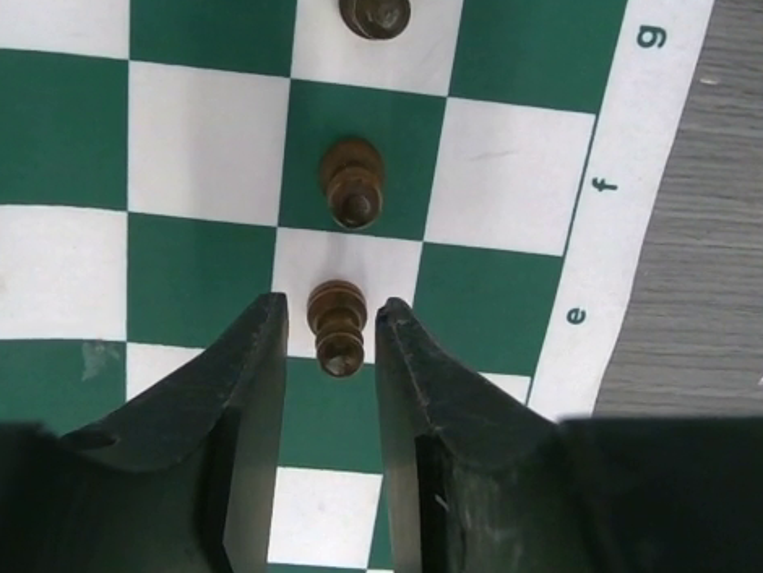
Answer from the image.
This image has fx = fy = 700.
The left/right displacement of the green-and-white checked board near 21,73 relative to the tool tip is 6.9 cm to the left.
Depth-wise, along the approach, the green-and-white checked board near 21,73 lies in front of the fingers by 4.7 cm.
